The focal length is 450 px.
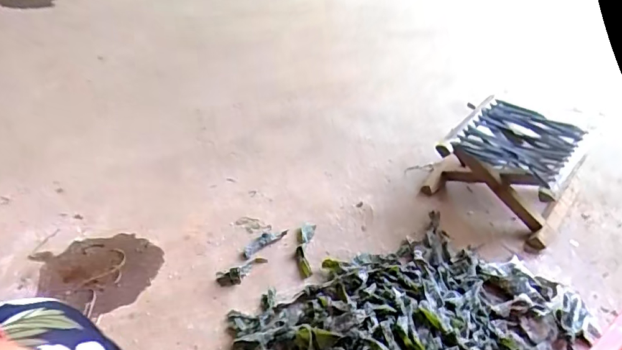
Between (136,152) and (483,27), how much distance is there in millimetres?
1155

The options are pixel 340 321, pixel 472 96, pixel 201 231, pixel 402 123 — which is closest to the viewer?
pixel 340 321

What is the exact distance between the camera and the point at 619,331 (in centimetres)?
37.0

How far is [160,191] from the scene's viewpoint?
93.1 centimetres

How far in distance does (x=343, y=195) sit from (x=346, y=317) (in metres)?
0.350

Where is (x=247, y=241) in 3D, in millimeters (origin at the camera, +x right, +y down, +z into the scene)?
(-116, 123, 820)

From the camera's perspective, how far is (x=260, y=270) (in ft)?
2.553

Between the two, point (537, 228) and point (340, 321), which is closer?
point (340, 321)

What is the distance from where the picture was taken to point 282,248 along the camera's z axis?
81.1 centimetres

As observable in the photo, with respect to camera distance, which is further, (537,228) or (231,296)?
(537,228)

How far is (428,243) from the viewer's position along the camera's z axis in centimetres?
82.4

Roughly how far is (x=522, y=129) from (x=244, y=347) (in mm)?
682

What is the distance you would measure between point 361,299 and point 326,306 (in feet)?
0.194

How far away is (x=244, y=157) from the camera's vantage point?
99.5cm

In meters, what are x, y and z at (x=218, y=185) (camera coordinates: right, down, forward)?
(-0.195, 0.022, 0.938)

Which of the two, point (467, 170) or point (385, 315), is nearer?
point (385, 315)

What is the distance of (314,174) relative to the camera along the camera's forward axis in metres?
0.973

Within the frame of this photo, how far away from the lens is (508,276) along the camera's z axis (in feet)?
2.462

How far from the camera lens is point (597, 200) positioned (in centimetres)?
94.5

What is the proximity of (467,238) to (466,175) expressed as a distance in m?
0.143

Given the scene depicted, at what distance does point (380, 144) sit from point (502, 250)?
0.373 meters

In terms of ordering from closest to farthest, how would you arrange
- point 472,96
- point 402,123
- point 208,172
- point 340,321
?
point 340,321 < point 208,172 < point 402,123 < point 472,96

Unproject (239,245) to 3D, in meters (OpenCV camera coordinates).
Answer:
(-0.131, 0.129, 0.816)
